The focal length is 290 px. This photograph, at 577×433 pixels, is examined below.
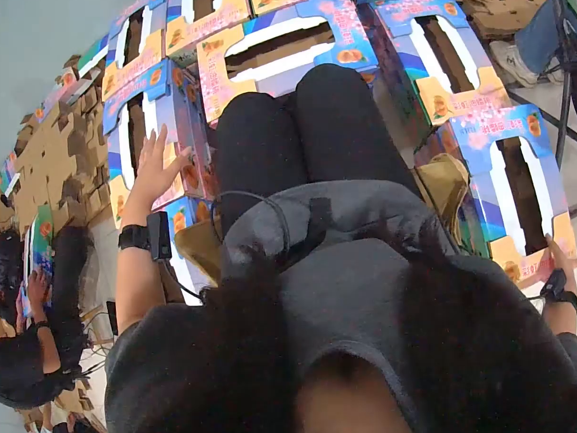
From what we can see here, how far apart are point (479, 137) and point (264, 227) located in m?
0.453

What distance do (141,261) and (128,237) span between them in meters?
0.046

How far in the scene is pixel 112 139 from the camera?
2.247ft

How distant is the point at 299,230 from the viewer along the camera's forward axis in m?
0.440

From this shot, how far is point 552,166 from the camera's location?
17.25 inches

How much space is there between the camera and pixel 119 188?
666 mm

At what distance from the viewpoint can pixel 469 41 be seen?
0.558 m

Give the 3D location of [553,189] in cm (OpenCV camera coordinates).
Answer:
(57.0, -7.5, 43.9)

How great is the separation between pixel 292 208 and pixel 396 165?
191 mm

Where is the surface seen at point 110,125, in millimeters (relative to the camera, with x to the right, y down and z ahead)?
(-512, -255, 680)

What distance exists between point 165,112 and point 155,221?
39.8 centimetres

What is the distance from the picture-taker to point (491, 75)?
1.801 ft

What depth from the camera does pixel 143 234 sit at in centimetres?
40.4

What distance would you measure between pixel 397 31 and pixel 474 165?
0.416m

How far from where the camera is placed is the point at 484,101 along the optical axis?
0.559 metres

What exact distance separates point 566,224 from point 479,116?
0.328m

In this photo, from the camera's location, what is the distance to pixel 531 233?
461 mm

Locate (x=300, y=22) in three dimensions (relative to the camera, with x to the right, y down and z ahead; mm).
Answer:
(2, -455, 576)
